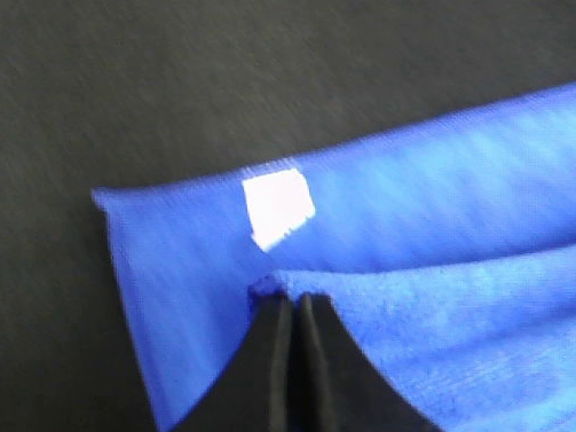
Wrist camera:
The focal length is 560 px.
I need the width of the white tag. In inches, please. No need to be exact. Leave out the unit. 1
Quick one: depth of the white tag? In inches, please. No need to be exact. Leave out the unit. 9
